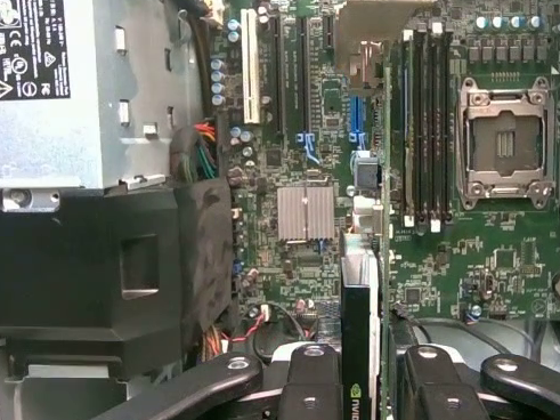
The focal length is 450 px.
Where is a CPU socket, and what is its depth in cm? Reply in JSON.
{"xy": [505, 127], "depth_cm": 34.7}
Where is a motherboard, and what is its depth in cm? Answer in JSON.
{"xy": [505, 101], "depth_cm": 34.5}
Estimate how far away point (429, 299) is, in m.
0.363
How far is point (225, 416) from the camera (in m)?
0.092
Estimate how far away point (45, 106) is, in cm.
21.4
